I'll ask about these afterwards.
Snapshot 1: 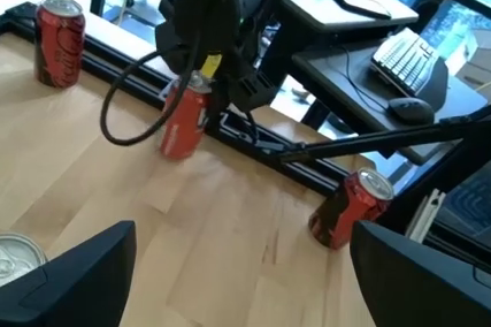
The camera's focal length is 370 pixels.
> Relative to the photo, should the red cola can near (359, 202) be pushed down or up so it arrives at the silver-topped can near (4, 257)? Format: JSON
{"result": "down"}
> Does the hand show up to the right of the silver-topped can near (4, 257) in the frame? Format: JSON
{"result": true}
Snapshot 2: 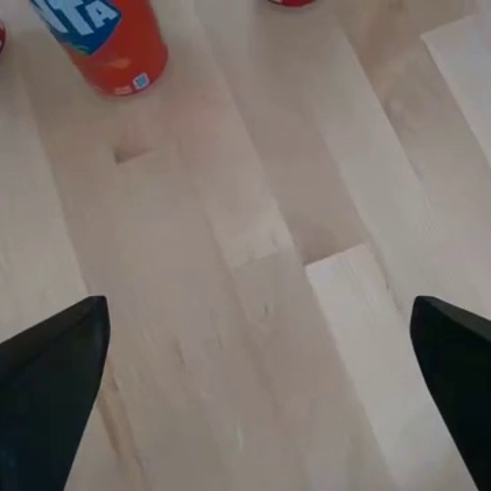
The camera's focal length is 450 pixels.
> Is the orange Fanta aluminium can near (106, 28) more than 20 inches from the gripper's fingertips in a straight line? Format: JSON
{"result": false}
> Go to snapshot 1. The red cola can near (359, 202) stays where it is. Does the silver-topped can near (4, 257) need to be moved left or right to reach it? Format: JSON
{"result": "right"}
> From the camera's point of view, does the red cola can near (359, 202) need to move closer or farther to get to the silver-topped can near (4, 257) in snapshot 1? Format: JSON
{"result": "closer"}
